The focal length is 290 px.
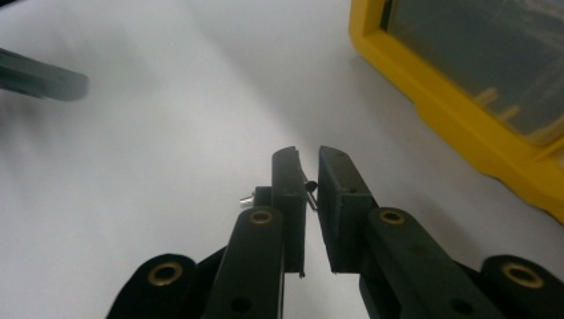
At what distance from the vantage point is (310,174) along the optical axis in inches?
7.14

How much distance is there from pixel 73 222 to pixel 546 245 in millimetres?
272

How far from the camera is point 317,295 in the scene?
150mm

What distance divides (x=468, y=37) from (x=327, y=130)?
9.1cm

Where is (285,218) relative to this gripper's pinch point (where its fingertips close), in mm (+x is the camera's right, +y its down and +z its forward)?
(-8, 10, -33)

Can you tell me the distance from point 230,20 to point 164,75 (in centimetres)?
7.7

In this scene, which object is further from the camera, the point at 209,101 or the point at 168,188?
the point at 209,101

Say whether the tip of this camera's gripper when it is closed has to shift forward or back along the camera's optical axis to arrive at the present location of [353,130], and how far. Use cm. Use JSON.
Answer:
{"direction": "forward", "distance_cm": 7.9}

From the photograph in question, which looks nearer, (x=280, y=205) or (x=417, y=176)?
(x=280, y=205)

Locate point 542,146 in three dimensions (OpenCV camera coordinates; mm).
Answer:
(127, -6, 139)

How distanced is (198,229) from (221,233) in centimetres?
1.5

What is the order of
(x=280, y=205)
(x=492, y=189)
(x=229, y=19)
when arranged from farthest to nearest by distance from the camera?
(x=229, y=19) > (x=492, y=189) > (x=280, y=205)

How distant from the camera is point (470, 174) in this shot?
0.17 m

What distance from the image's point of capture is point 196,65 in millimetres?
235

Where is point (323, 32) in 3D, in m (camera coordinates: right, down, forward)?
(0.035, -0.103, 0.235)

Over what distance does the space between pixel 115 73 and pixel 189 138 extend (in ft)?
0.33

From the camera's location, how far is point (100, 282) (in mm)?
166

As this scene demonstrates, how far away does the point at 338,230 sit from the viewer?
0.08m

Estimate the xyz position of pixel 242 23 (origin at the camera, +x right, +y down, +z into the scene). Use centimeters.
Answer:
(-3.4, -11.8, 25.1)

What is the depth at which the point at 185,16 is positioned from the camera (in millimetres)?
264

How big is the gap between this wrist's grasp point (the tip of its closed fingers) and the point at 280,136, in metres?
0.09

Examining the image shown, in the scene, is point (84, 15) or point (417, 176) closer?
point (417, 176)

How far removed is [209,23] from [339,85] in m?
0.13

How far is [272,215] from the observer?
0.240ft

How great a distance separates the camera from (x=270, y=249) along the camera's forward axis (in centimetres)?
6.1

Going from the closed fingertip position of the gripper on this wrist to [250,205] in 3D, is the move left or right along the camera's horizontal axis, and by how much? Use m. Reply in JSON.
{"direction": "left", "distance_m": 0.027}

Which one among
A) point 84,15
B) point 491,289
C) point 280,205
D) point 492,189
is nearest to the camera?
point 491,289
